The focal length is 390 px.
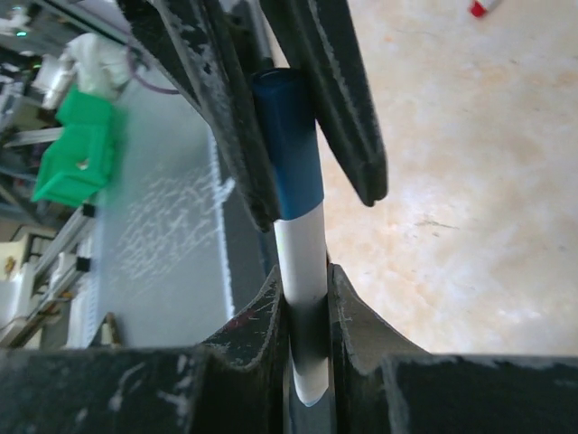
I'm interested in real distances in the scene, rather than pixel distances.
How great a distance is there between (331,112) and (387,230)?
0.24 metres

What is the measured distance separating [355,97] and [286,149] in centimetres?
2.0

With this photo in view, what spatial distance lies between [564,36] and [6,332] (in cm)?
105.4

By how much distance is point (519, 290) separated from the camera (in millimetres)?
213

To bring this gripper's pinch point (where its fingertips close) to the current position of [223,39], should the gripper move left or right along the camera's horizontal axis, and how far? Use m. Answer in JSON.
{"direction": "left", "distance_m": 0.019}

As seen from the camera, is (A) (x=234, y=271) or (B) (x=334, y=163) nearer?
(B) (x=334, y=163)

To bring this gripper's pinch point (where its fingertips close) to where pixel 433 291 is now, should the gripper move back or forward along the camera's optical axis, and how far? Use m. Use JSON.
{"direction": "forward", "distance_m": 0.104}

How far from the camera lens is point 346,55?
0.193 ft

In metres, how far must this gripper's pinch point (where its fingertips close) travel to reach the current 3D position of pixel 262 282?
0.23

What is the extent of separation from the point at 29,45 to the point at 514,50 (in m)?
1.47

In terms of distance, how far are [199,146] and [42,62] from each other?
1065 mm

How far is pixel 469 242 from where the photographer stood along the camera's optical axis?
24.2 cm

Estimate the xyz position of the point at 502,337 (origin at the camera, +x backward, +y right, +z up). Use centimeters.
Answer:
(-21.3, 12.3, -6.9)

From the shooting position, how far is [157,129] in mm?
687

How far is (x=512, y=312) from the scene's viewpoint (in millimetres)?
213

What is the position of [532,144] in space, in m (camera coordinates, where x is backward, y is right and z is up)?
(-0.228, 0.150, 0.045)

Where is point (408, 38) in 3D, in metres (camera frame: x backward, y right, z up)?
(-0.327, 0.103, 0.153)

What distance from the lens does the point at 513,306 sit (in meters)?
0.21

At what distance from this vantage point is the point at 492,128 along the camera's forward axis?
0.25m

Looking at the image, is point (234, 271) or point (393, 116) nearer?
point (393, 116)

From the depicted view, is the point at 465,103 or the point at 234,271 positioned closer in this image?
the point at 465,103

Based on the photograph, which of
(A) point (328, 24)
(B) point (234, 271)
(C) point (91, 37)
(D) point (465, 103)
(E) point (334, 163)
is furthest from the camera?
(C) point (91, 37)

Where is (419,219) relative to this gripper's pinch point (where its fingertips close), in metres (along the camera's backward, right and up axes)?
(-0.126, 0.085, 0.020)

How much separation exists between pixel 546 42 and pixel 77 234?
34.08 inches

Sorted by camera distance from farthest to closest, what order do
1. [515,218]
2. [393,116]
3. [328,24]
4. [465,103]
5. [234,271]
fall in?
[234,271] > [393,116] > [465,103] > [515,218] > [328,24]

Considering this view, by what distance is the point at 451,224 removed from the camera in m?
0.26

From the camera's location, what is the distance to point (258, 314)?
0.10 meters
